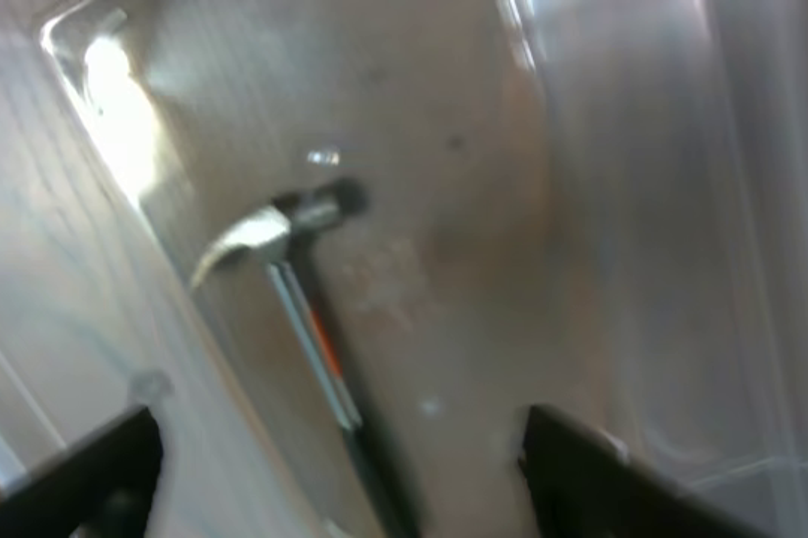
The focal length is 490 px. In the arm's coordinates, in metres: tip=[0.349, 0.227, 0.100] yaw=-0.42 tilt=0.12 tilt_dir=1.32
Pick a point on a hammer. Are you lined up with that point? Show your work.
Hammer: pixel (301, 214)
Where the gripper would land: (345, 270)
Gap right in the image ≈ -0.018 m
Gap up in the image ≈ 0.023 m
Image right, in the arm's axes = (cos(yaw), sin(yaw)) = (cos(-0.42), sin(-0.42)) = (0.913, -0.408)
Image up, in the arm's axes = (-sin(yaw), cos(yaw)) = (0.408, 0.913)
Move = gap right · image right + gap up · image up = -0.018 · (0.913, -0.408) + 0.023 · (0.408, 0.913) = (-0.007, 0.028) m
Goal = tip + move = (0.349, 0.227) + (-0.007, 0.028) = (0.342, 0.255) m
Length of the move = √((-0.007)² + 0.028²) = 0.029 m
Lined up (within 0.02 m)? 0.029 ≥ 0.02, so no
